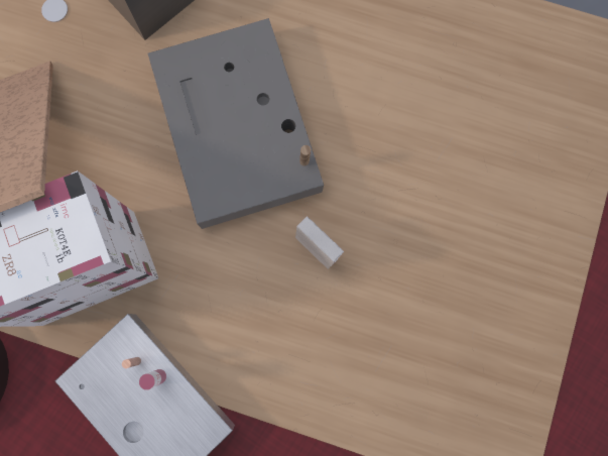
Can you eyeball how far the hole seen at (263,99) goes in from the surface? ~0.008 meters
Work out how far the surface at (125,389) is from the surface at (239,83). ~0.264 meters
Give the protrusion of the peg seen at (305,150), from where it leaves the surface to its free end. ~0.034 meters
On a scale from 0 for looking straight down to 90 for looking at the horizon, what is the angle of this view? ~9 deg
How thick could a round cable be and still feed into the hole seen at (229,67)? ~0.009 meters
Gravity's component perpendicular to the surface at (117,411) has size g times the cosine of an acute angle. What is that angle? ~0 deg
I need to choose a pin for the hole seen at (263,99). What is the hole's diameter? ~0.011 meters
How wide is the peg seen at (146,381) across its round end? ~0.011 meters
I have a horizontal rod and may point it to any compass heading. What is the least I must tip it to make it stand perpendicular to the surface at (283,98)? ~90 deg
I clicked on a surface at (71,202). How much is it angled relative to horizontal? ~0 deg
